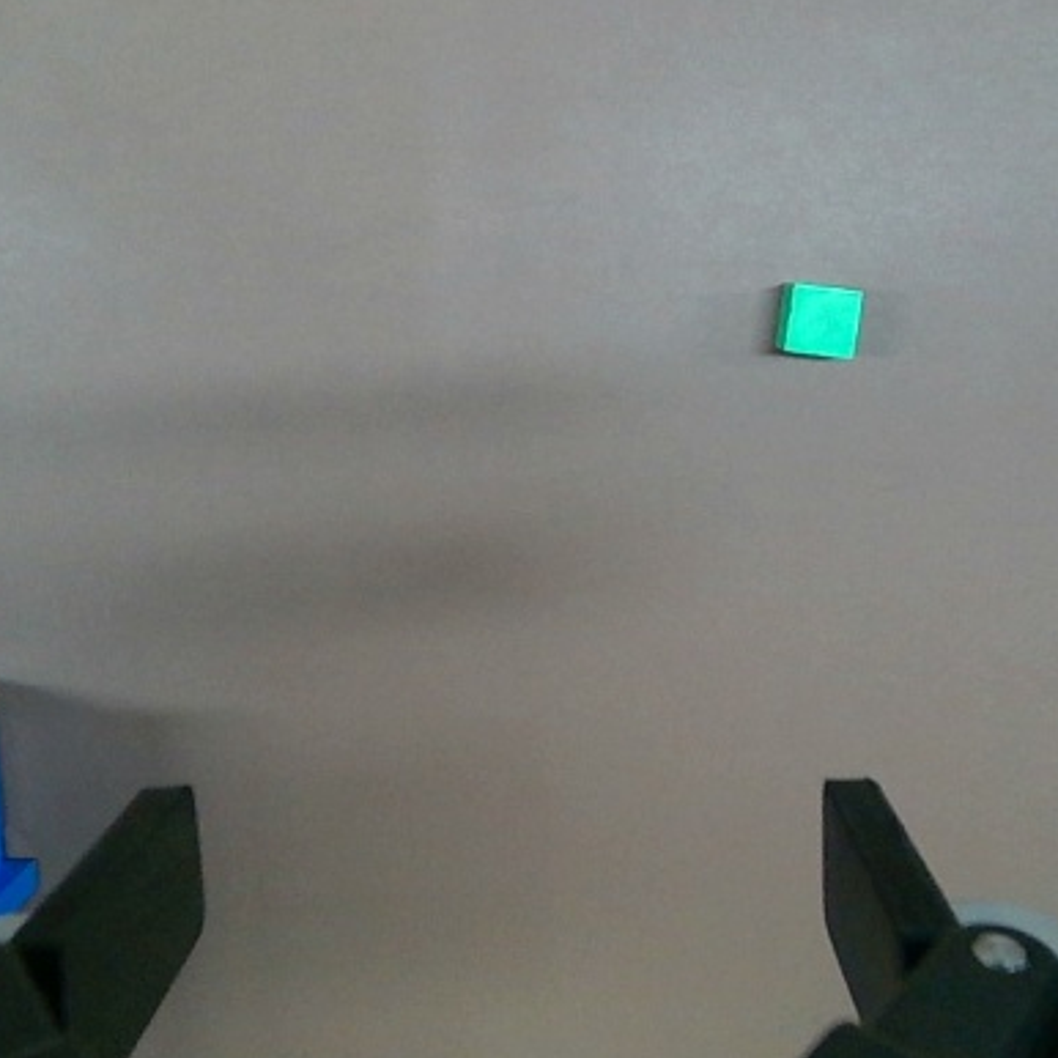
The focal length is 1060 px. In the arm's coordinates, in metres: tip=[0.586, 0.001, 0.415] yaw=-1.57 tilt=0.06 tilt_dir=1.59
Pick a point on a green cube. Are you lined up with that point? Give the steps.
Green cube: pixel (818, 319)
Where the gripper would land: (604, 434)
Error right in the picture ≈ 0.110 m
Error up in the picture ≈ 0.063 m
Picture right, in the arm's axes = (cos(yaw), sin(yaw)) = (cos(-1.57), sin(-1.57)) = (0.001, -1.000)
Picture up, in the arm's axes = (-sin(yaw), cos(yaw)) = (1.000, 0.001)
Move = error right × picture right + error up × picture up = 0.110 × (0.001, -1.000) + 0.063 × (1.000, 0.001) = (0.063, -0.110) m
Goal = tip + move = (0.586, 0.001) + (0.063, -0.110) = (0.649, -0.109) m
Length of the move = √(0.063² + (-0.110)²) = 0.127 m
Lined up (within 0.02 m)? 0.127 ≥ 0.02, so no
